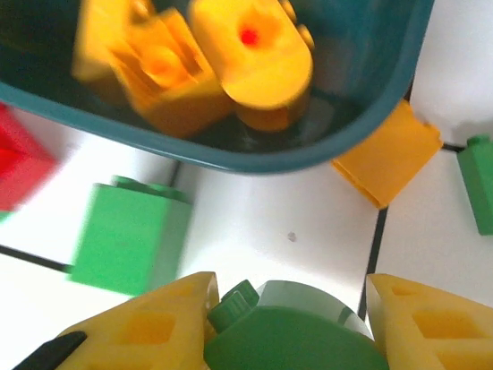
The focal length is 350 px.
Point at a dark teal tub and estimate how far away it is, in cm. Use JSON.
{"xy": [395, 69], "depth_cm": 10.7}
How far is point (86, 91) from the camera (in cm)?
16.6
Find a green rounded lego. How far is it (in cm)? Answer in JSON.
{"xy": [295, 348], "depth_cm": 6.9}
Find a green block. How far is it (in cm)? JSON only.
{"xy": [131, 234], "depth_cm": 13.5}
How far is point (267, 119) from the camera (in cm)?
15.2
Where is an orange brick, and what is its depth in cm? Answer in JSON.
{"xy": [386, 152], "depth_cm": 15.0}
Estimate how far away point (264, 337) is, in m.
0.069
